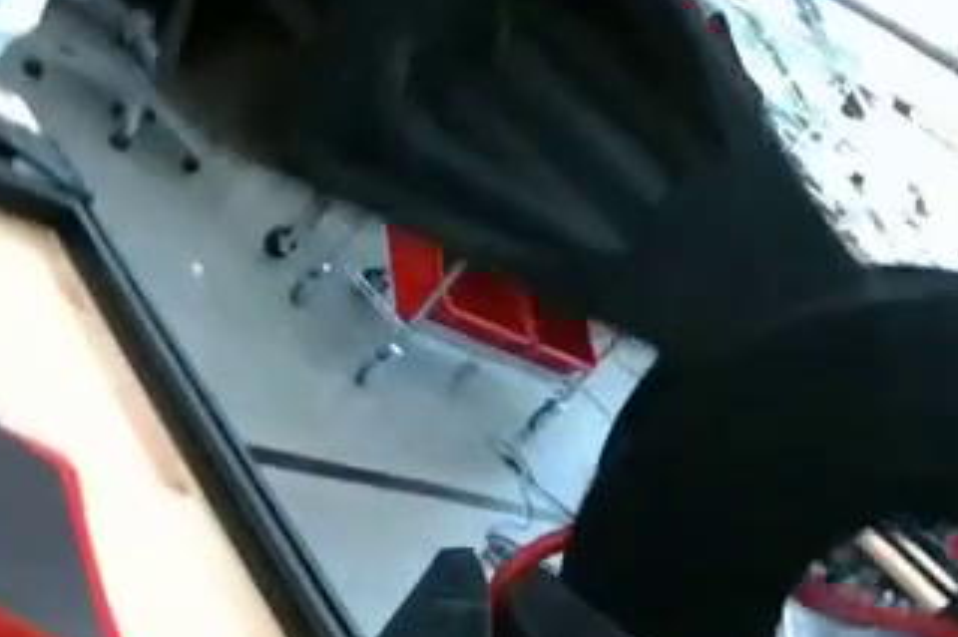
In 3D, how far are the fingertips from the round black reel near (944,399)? 5.3 centimetres
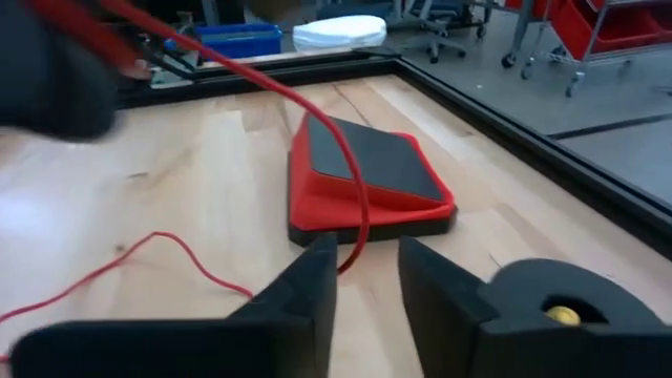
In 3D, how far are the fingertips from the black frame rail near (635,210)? 21.0 centimetres
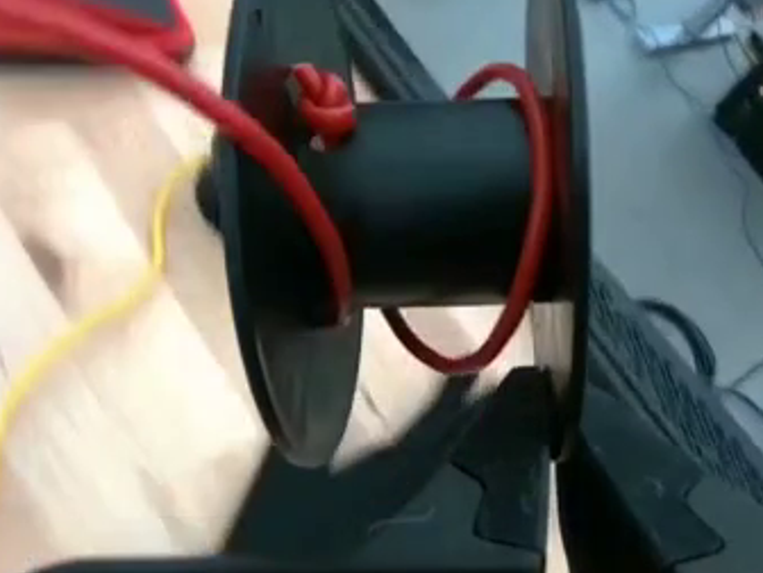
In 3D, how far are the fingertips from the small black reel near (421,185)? 3.7 centimetres
